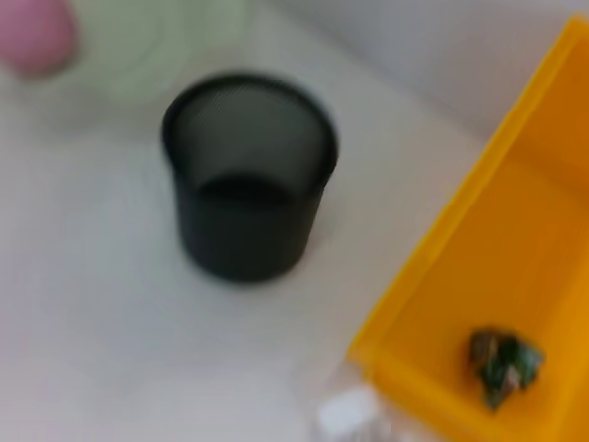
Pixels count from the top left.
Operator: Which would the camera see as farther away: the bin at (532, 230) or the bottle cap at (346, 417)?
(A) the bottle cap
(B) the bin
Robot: (B)
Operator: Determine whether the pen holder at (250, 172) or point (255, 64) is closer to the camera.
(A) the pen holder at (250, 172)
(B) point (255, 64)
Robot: (A)
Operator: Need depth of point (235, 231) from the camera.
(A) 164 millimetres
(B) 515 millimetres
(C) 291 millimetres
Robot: (C)
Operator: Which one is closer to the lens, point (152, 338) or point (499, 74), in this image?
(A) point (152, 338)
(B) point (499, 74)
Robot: (A)
